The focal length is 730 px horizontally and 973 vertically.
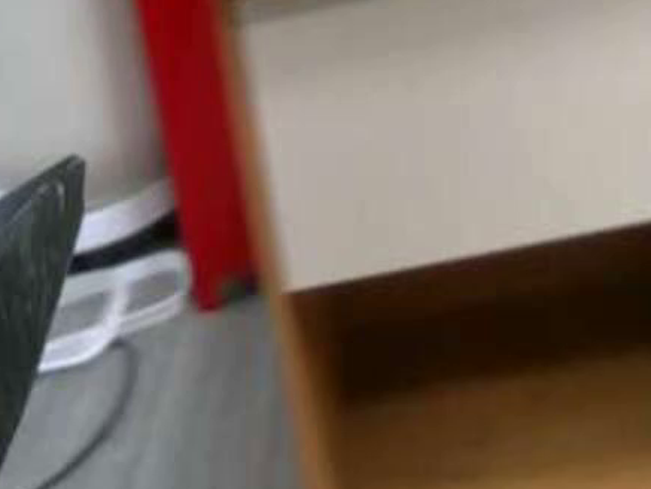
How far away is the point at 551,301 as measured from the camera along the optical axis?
0.782m

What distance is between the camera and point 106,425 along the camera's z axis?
88.8 cm

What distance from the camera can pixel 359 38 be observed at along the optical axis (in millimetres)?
405

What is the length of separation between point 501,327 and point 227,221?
16.05 inches

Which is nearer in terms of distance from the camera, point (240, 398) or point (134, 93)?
point (240, 398)

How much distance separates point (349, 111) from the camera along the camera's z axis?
421mm

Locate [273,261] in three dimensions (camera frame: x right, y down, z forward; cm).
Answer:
(-3.3, 0.7, 45.6)

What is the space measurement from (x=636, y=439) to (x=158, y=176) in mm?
756

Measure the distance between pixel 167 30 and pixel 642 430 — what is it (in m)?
0.634

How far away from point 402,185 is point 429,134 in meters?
0.028

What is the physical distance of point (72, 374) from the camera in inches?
38.66

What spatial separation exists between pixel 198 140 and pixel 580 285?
49.3cm

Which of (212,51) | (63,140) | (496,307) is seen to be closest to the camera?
(496,307)

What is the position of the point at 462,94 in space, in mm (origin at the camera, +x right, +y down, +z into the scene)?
(79, -65, 416)

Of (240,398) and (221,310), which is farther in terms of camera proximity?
(221,310)

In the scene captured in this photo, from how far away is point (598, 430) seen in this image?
634 millimetres

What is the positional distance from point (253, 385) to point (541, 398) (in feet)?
1.175

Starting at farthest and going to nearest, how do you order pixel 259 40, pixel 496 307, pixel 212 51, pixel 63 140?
pixel 63 140, pixel 212 51, pixel 496 307, pixel 259 40

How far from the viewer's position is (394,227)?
446mm

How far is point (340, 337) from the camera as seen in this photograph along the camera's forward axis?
0.777 meters

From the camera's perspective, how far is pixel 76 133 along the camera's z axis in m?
1.046

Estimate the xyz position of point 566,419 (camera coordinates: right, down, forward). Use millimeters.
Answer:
(212, 115, 654)
